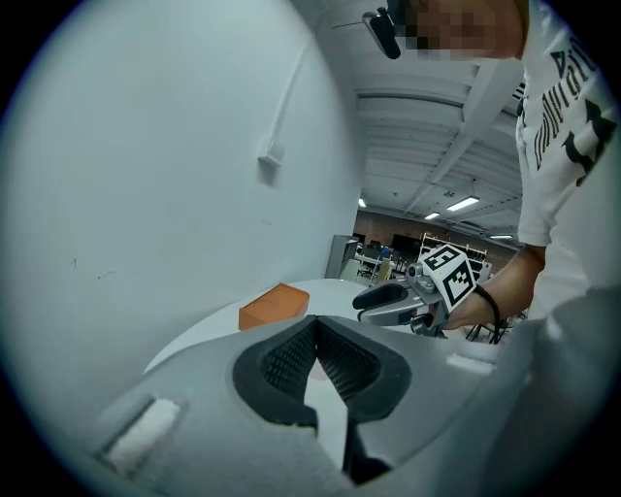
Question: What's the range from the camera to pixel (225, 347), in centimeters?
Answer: 6.1 cm

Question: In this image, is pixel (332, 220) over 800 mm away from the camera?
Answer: yep

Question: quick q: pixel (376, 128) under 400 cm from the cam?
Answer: yep

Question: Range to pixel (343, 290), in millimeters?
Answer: 877 mm

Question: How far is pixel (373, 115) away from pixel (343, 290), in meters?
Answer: 1.793 m

